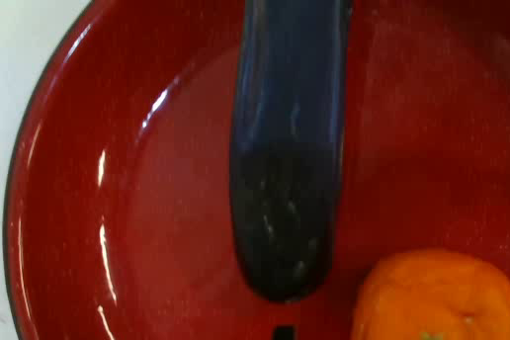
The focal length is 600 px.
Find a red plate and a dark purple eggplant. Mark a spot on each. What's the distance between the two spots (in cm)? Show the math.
Red plate: pixel (90, 248), depth ≈ 25.1 cm
Dark purple eggplant: pixel (287, 148), depth ≈ 19.5 cm
Difference across the image ≈ 9.1 cm
Depth difference = 25.1 - 19.5 = 5.6 cm
Total distance = √(difference across the image² + depth difference²) = √(9.1² + 5.6²) = 10.7 cm
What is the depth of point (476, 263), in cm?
19.6
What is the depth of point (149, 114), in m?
0.253
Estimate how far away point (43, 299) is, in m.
0.233
